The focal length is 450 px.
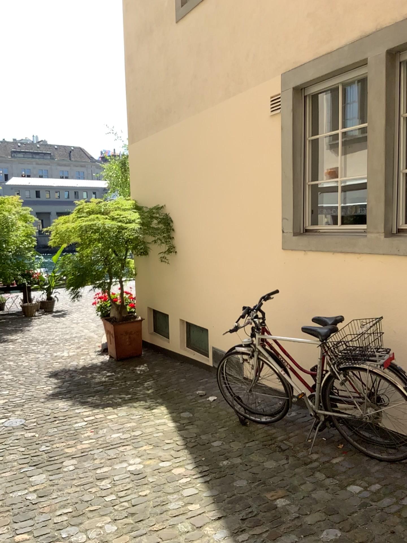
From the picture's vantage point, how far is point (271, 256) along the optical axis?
432 centimetres

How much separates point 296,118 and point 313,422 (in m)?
2.58

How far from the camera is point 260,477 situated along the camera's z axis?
114 inches

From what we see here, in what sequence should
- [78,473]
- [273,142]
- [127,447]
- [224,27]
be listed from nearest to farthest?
[78,473] < [127,447] < [273,142] < [224,27]

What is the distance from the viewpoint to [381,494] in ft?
8.55

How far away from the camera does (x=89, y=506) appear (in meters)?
2.63

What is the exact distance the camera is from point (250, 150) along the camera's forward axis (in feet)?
14.6

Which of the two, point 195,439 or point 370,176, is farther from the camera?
point 195,439

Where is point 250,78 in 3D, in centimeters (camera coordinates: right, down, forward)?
(44, -185, 438)

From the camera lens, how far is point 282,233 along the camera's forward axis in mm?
4090

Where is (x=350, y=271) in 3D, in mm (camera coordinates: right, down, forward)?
(1125, 12, 3502)

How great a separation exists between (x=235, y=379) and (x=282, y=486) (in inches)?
73.5

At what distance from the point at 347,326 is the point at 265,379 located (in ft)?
4.23

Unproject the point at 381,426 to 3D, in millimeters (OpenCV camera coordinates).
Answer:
(1307, 1153, 3338)

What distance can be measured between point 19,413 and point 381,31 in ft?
14.4

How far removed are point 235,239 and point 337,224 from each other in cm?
107

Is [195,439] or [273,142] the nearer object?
[195,439]

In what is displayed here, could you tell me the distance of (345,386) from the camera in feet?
11.4

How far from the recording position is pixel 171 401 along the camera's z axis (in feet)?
14.7

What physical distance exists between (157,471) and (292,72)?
3291 mm

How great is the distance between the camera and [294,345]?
13.5 ft

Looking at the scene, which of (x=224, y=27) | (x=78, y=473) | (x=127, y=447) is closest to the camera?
(x=78, y=473)
